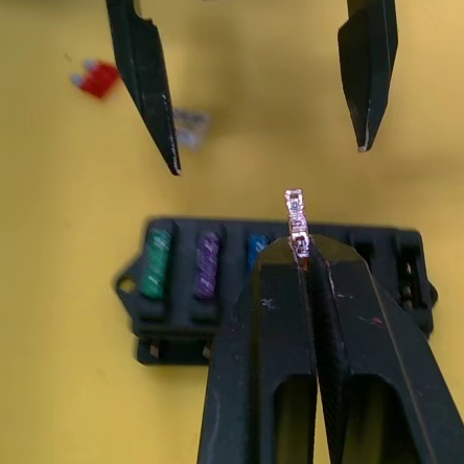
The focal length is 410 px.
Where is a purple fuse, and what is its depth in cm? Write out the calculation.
Pixel: (209, 244)
Opposite edges: (206, 299), (208, 232)
Apparent span = sqrt((208 - 206)^2 + (299 - 232)^2) = 67 px
True span: about 2.2 cm
Depth = focal length * true span / apparent span = 410 * 2.2 / 67 = 13.5 cm
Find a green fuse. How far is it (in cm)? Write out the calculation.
Pixel: (158, 241)
Opposite edges: (150, 297), (159, 230)
Apparent span = sqrt((159 - 150)^2 + (297 - 230)^2) = 68 px
True span: about 2.2 cm
Depth = focal length * true span / apparent span = 410 * 2.2 / 68 = 13.3 cm
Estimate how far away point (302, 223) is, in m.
0.103
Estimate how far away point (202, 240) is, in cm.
13.6
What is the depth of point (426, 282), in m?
0.139
